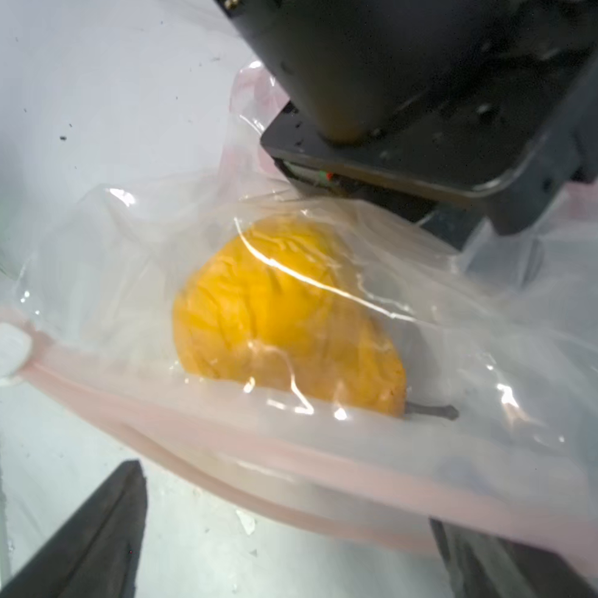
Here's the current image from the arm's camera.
Work out whether, in its camera frame, the gripper shifts up or down to point straight at the pear at pixel (x=279, y=309).
up
What forward distance along the gripper's axis separates the fingertips from the pear at pixel (x=279, y=309)?
1.5 in
Give me the fingertip distance to the bag at pixel (x=596, y=332).
5.5 in
